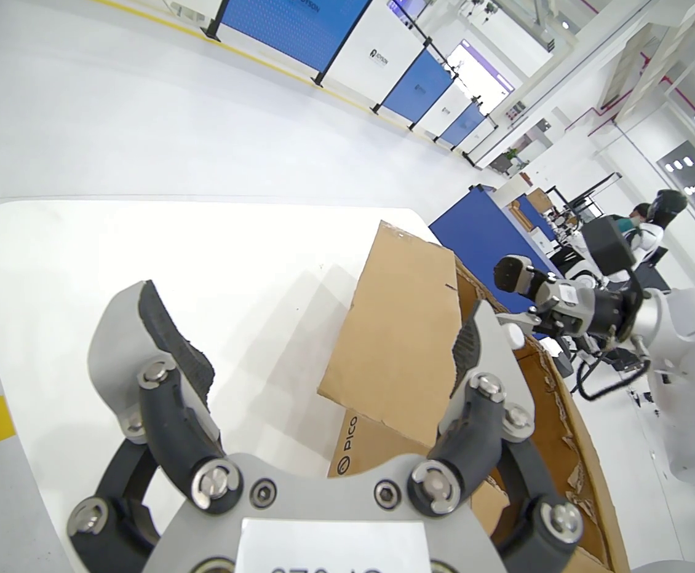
Range to the surface at (95, 62), in feet?

4 ft

depth from camera for the surface at (400, 109)
(in feet)

15 ft

what depth is the surface at (622, 32) at
(in feet)

14 ft

Depth to the surface at (636, 130), please. (in feet)

18 ft

